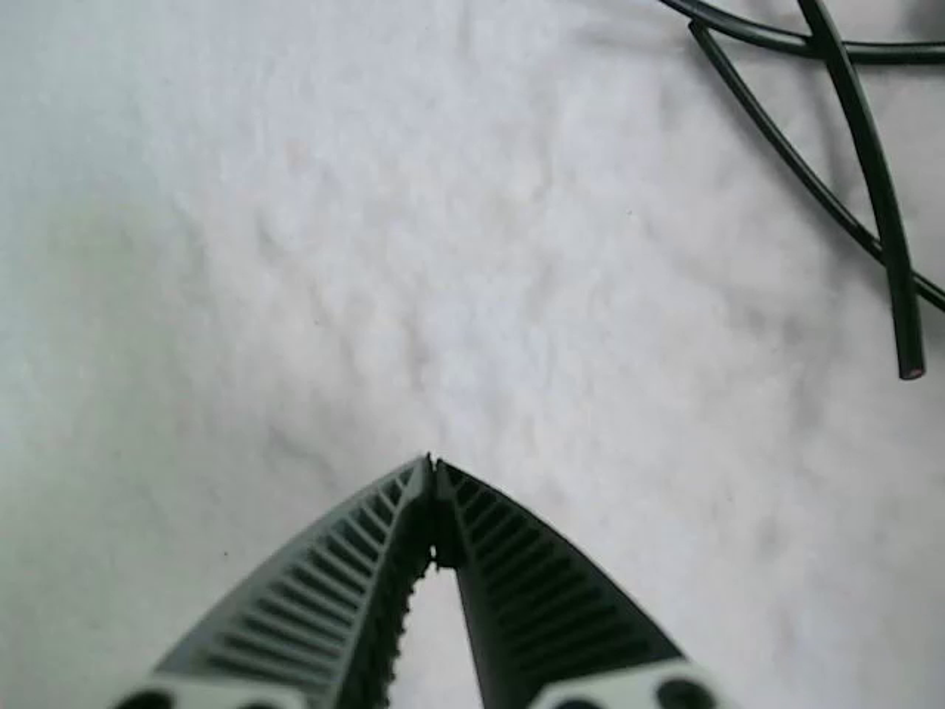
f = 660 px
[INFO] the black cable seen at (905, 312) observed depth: 14.3cm
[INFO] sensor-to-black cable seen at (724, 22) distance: 16.7cm
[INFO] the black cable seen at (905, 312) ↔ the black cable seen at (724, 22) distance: 8.3cm
